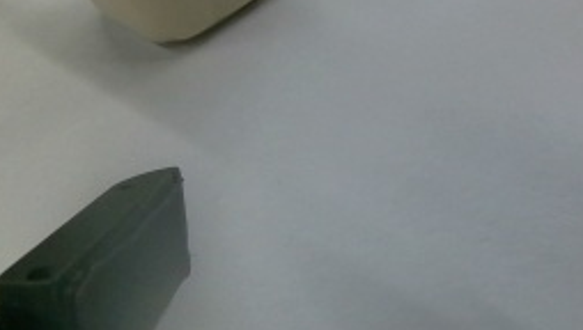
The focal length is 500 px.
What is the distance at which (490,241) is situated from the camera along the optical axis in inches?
5.56

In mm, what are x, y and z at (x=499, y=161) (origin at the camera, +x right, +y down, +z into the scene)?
(69, -1, 158)

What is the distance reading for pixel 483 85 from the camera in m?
0.180

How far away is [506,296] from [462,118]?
0.068m

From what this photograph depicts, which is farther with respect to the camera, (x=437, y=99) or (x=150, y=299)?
(x=437, y=99)

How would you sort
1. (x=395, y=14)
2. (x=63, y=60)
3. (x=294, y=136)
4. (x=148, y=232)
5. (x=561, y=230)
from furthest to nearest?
(x=63, y=60), (x=395, y=14), (x=294, y=136), (x=561, y=230), (x=148, y=232)

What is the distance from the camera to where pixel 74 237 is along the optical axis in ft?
0.245

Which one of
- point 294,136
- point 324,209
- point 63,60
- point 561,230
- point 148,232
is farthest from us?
point 63,60

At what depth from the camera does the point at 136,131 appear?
20.3cm

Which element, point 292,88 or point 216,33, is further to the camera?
point 216,33

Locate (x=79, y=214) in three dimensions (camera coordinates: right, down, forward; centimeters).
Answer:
(-3.2, 0.8, 8.2)

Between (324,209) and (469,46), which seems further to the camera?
(469,46)

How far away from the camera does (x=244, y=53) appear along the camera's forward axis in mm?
221

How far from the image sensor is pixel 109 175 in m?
0.192

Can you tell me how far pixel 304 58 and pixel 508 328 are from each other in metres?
0.133

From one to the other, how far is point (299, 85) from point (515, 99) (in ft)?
0.273

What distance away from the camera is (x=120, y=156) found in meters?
0.196

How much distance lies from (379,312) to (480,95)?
9.1 centimetres

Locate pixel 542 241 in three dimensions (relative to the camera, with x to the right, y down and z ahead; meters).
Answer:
(0.073, 0.023, 0.137)

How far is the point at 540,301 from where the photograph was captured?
0.127m

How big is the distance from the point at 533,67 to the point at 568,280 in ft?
0.290

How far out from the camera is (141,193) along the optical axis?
88mm
